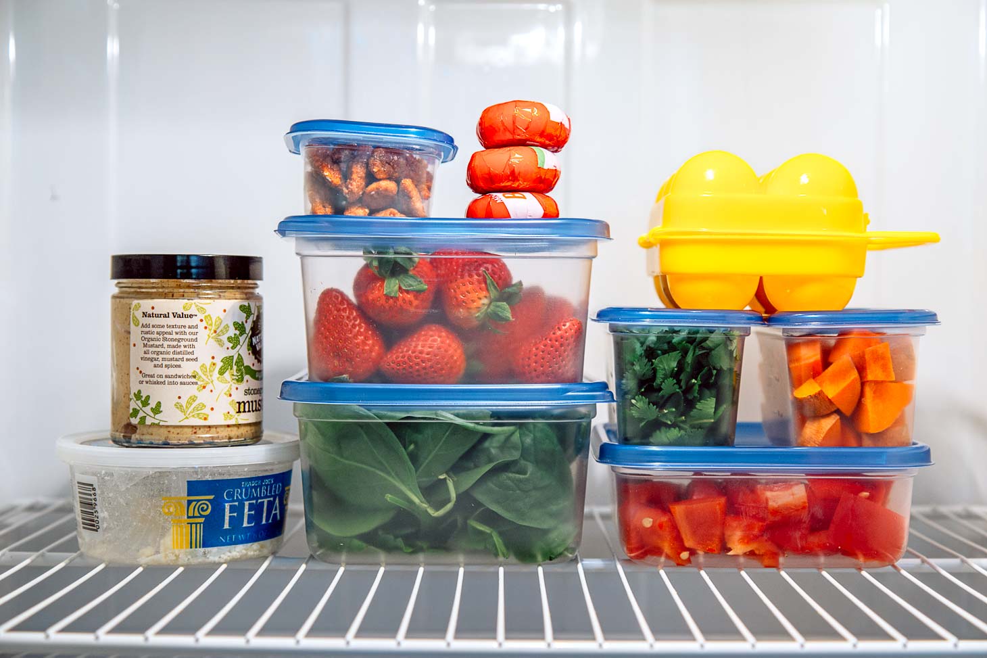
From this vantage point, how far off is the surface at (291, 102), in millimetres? 742 millimetres
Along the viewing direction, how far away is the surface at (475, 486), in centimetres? 60.0 centimetres
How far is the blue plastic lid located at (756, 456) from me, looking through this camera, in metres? 0.602 metres
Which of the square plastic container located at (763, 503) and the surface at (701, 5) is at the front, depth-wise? the square plastic container located at (763, 503)
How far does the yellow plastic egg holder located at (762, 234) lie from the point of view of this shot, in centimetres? 62.7 centimetres
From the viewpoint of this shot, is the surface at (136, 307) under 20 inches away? no
